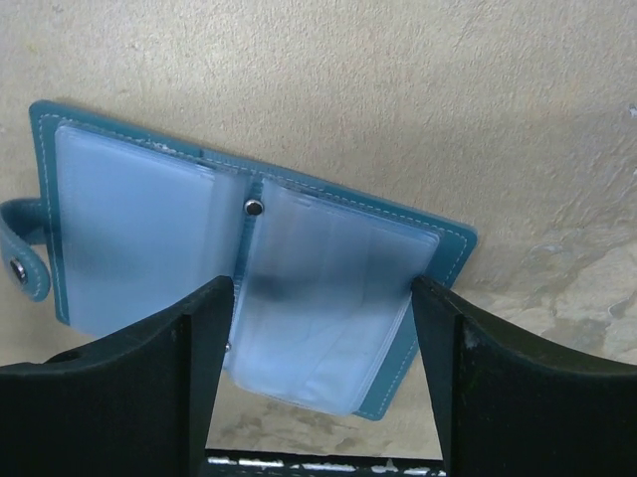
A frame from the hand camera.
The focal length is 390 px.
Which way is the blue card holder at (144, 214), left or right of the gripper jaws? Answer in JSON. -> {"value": "left"}
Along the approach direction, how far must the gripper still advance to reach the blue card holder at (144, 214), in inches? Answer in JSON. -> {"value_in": 0.6}
